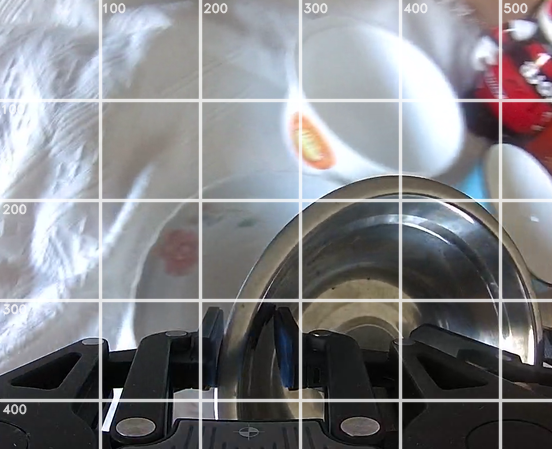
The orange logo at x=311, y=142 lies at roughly 25.6 centimetres from the camera.
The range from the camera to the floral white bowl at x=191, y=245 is 22.3 centimetres.
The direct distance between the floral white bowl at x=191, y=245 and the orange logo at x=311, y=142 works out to 10.7 centimetres.
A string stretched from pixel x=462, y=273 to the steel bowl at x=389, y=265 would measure 4.0 centimetres.
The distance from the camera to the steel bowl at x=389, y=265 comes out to 18.7 centimetres.
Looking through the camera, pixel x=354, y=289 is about 18.9 centimetres away.
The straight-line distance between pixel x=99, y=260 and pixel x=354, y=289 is 14.3 centimetres.
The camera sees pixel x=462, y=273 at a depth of 17.9 centimetres.
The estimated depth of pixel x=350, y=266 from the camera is 18.5 centimetres.
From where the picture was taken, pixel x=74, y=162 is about 20.6 centimetres away.
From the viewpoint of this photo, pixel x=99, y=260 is 20.2 centimetres away.
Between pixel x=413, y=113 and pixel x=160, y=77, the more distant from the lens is pixel x=413, y=113.
